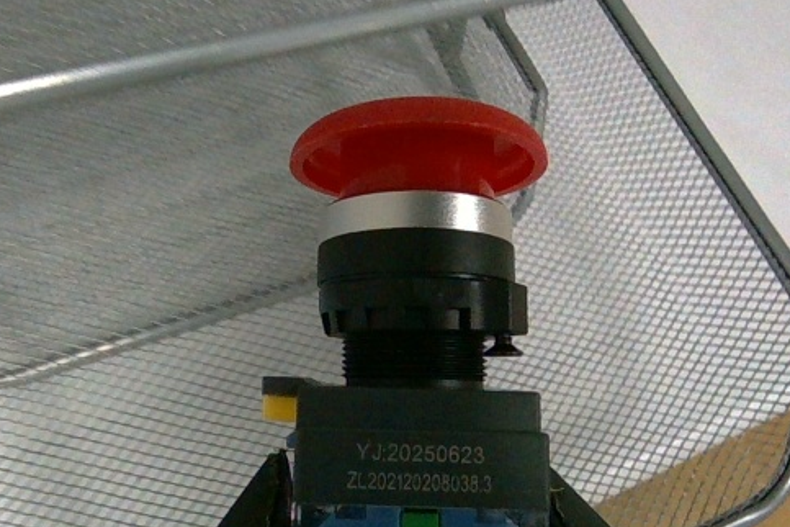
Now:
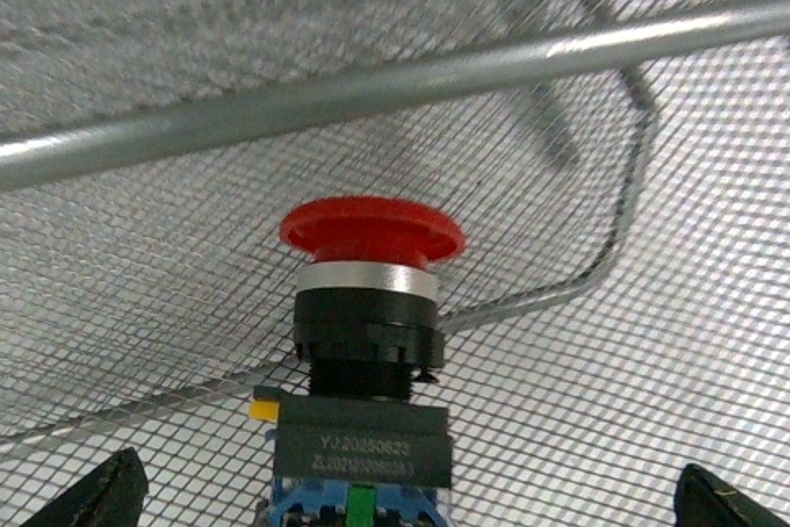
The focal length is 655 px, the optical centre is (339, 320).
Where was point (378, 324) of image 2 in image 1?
moved
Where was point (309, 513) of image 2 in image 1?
moved
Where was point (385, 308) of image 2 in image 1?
moved
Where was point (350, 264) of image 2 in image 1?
moved
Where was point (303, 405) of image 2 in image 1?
moved
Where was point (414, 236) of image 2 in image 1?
moved
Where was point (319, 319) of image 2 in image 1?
moved
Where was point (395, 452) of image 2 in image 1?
moved
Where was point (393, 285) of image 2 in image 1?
moved
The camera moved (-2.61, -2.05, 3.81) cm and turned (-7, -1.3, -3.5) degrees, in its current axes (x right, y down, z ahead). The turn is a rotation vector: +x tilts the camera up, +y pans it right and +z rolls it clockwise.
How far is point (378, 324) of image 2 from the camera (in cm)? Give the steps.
Match in image 1: it moved, so can't triangulate
Depth by eye ≈ 11.5 cm
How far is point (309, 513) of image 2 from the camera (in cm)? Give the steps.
Match in image 1: it moved, so can't triangulate
Depth by eye ≈ 10.8 cm
